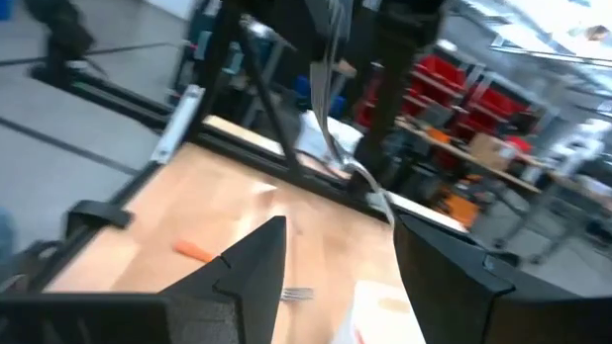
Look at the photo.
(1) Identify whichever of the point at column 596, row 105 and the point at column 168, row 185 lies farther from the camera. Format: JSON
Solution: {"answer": "point at column 596, row 105"}
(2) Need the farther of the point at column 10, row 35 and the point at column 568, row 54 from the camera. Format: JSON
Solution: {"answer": "point at column 568, row 54"}
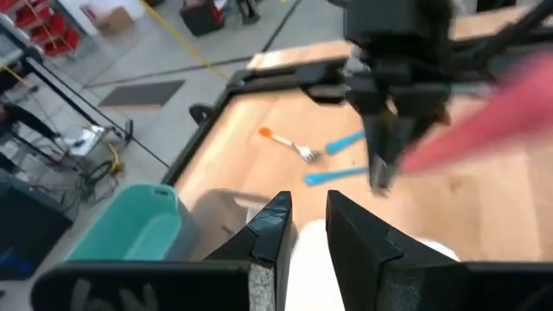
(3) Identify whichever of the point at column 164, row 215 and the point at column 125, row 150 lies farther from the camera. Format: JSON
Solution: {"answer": "point at column 125, row 150"}
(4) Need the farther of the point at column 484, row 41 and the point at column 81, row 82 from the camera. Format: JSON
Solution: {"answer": "point at column 81, row 82"}
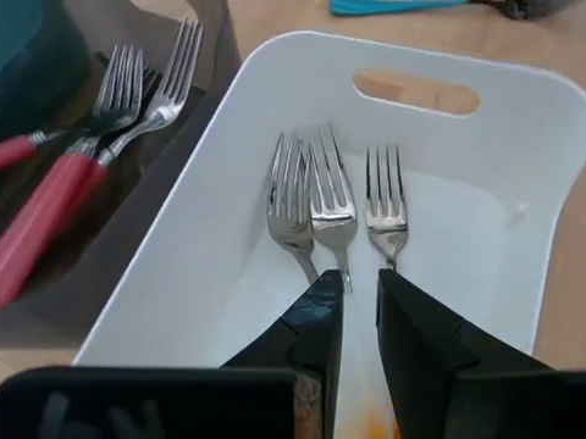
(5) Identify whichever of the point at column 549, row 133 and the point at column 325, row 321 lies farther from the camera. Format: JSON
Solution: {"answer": "point at column 549, row 133"}
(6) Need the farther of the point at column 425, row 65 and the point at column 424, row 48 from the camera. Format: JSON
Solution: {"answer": "point at column 424, row 48"}
